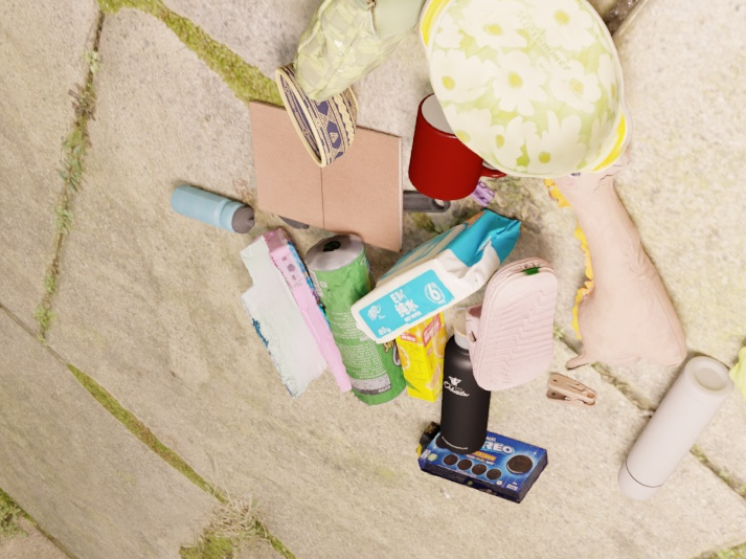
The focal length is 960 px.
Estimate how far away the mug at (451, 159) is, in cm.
95.6
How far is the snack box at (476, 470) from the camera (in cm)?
123.8
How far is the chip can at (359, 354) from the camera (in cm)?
116.1
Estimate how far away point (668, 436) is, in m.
1.02
